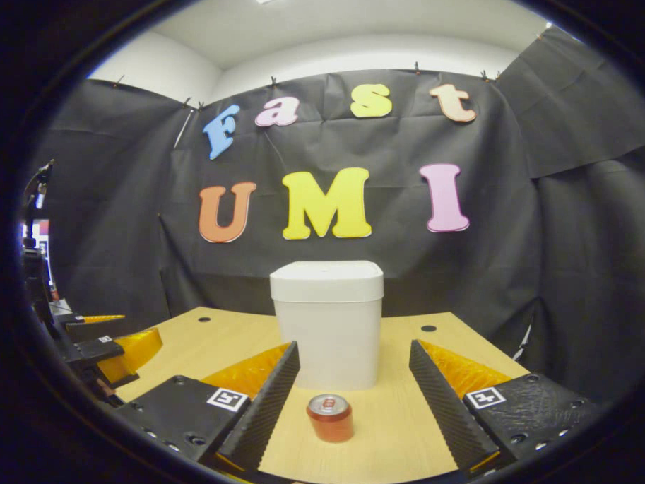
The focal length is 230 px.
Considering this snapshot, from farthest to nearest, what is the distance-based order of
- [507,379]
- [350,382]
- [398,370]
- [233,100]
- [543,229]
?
1. [233,100]
2. [543,229]
3. [398,370]
4. [350,382]
5. [507,379]

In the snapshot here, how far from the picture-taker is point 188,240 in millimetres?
967

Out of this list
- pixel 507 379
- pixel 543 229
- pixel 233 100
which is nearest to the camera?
pixel 507 379

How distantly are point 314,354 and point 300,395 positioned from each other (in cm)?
13.3

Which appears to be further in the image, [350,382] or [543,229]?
[543,229]

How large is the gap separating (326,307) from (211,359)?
421 mm

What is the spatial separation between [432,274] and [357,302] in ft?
1.753

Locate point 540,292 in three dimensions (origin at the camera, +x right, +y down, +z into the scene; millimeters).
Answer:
(863, 234, 563)

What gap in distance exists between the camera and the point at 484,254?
0.697 m

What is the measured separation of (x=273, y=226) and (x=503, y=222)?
0.924 metres

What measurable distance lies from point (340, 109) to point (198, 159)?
2.519ft

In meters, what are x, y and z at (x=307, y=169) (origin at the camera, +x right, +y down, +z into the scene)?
(-0.067, -0.332, 0.880)

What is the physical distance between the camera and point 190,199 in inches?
38.48

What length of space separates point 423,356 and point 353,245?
2.397 feet

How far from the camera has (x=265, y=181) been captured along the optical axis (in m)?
0.920

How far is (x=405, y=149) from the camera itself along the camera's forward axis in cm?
79.6

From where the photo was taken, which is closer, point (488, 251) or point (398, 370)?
point (398, 370)

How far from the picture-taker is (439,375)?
84 millimetres

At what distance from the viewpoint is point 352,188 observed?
0.836m

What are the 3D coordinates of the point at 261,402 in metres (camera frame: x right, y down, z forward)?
(-0.030, 0.078, 0.072)

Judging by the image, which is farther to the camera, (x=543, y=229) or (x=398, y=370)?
(x=543, y=229)

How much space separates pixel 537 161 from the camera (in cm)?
51.5

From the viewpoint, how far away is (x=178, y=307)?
98.6cm
